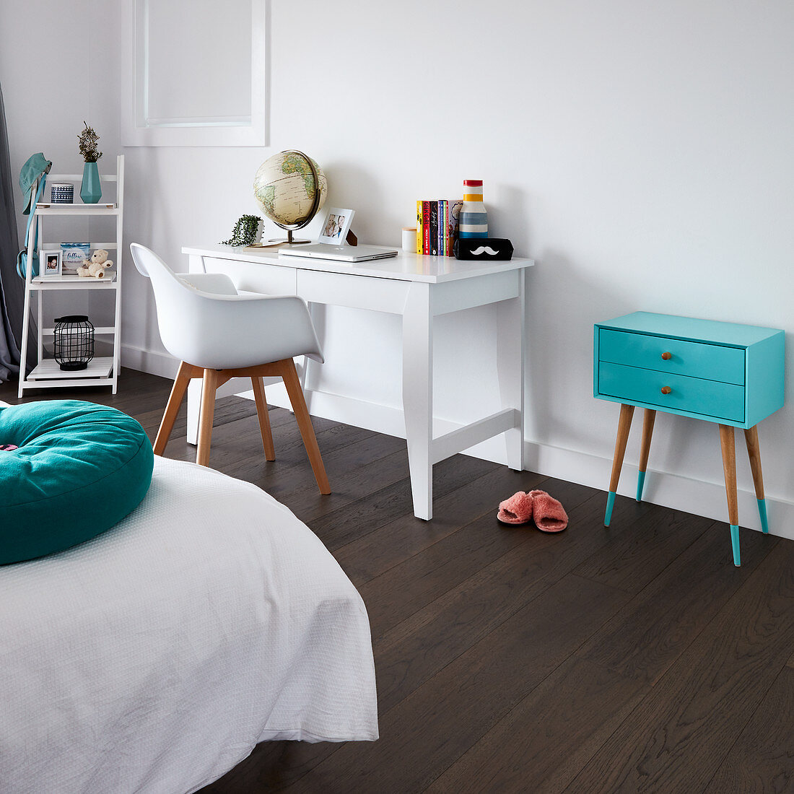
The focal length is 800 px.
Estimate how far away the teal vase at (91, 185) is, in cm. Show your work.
Edges: (91, 162), (90, 203)
Real span across the view ≈ 18.4 cm
Apparent span = sqrt((91 - 90)^2 + (203 - 162)^2) = 41 px
Distance = focal length * real span / apparent span = 800 * 18.4 / 41 = 359.0 cm
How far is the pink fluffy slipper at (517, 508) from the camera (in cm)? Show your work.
Edges: (498, 507), (533, 507)
Real span across the view ≈ 9.9 cm
Apparent span = 533 - 498 = 35 px
Distance = focal length * real span / apparent span = 800 * 9.9 / 35 = 226.3 cm
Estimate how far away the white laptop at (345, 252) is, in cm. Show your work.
Edges: (278, 250), (397, 254)
Real span across the view ≈ 37.8 cm
Apparent span = sqrt((397 - 278)^2 + (254 - 250)^2) = 119 px
Distance = focal length * real span / apparent span = 800 * 37.8 / 119 = 254.1 cm
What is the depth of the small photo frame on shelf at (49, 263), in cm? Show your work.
Edges: (48, 249), (48, 277)
Real span across the view ≈ 12.2 cm
Apparent span = 277 - 249 = 28 px
Distance = focal length * real span / apparent span = 800 * 12.2 / 28 = 348.6 cm
